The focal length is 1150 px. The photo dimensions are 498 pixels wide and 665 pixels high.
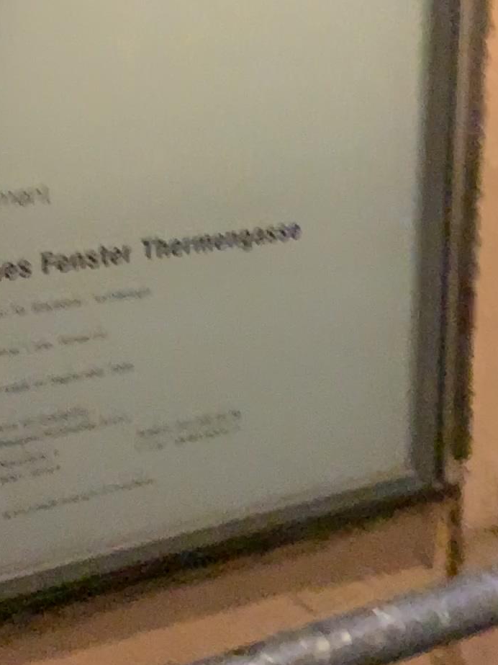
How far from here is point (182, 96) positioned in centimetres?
71

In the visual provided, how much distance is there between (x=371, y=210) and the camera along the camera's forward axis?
791 mm

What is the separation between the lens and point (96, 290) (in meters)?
0.73

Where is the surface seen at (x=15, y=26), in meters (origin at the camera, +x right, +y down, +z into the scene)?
(-0.13, -0.18, 0.65)

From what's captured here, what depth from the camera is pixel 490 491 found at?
93cm

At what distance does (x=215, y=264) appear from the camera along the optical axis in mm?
755

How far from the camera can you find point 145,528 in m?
0.80

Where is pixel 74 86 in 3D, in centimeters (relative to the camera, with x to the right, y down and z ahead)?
(-10, -15, 68)

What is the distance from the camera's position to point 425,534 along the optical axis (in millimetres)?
927

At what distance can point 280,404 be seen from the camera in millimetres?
816

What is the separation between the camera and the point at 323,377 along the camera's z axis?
0.82m
